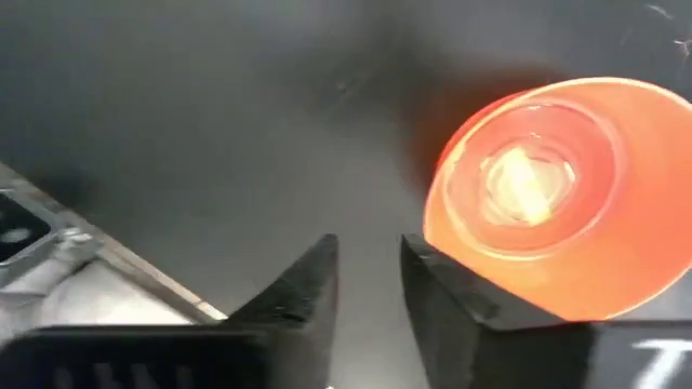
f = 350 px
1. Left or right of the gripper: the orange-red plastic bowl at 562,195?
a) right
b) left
a)
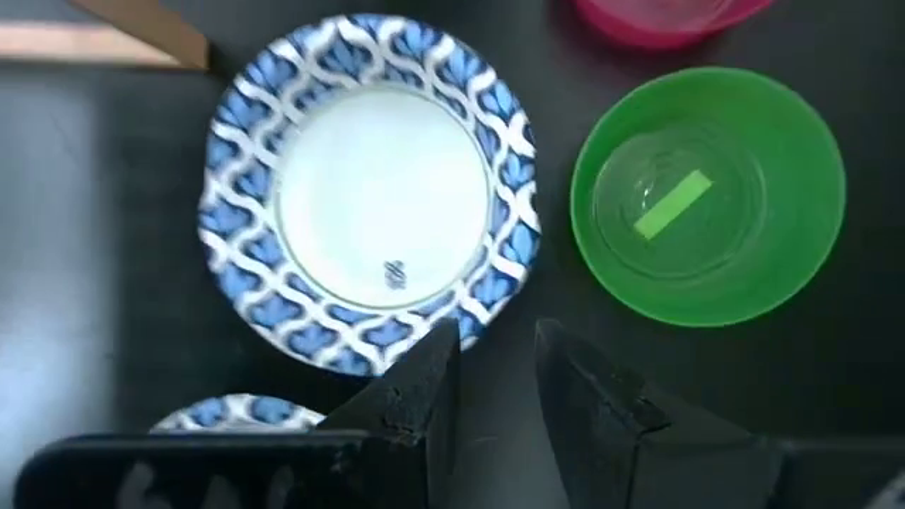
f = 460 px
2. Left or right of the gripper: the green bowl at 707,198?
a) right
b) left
a)
